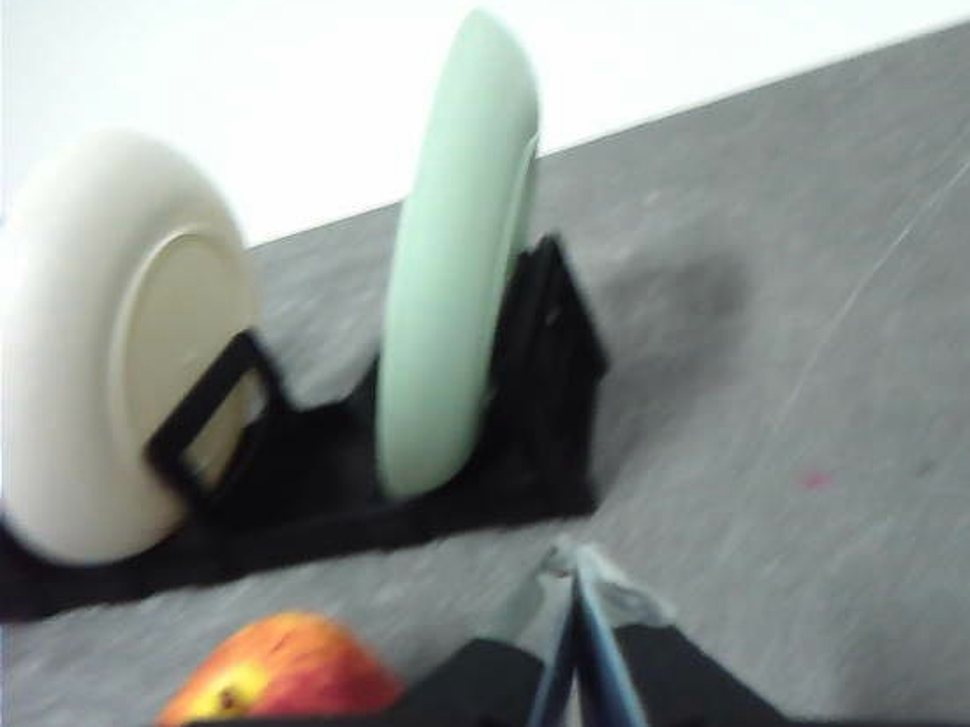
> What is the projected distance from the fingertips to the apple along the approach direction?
around 6.7 centimeters
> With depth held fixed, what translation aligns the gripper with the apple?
7.8 centimeters left; 7.3 centimeters down
